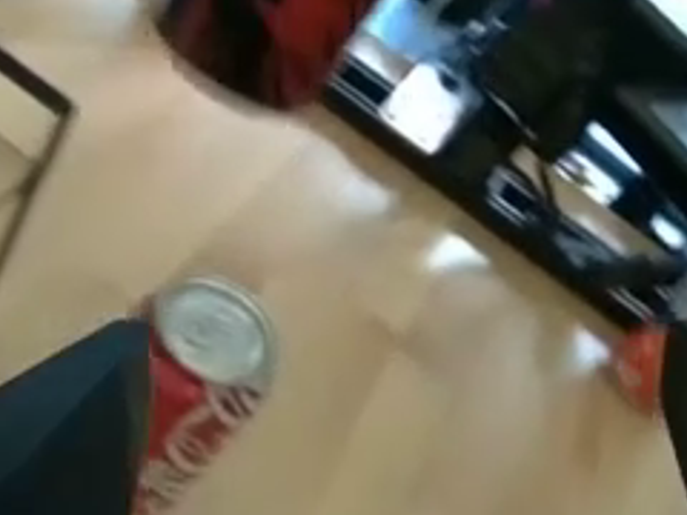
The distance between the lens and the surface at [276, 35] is 302 mm.
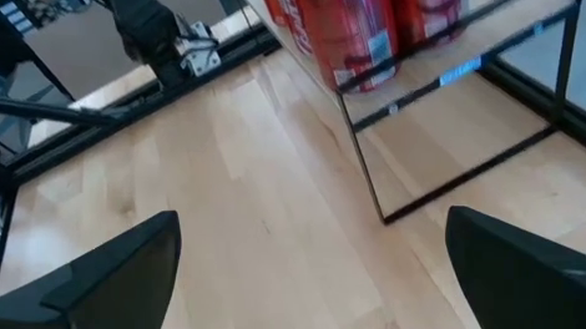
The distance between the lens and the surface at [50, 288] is 62 mm.
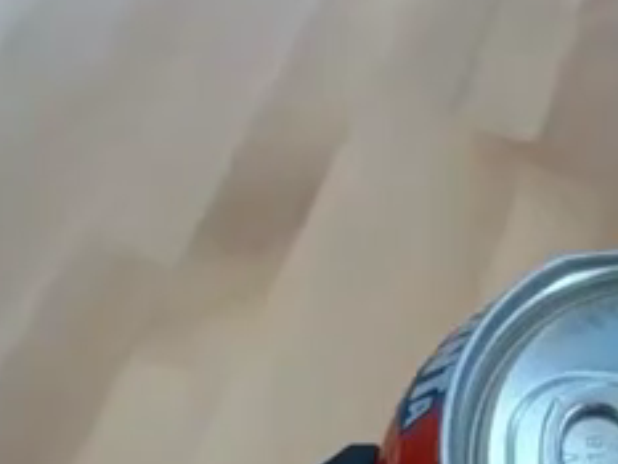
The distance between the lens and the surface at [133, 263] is 435 mm.
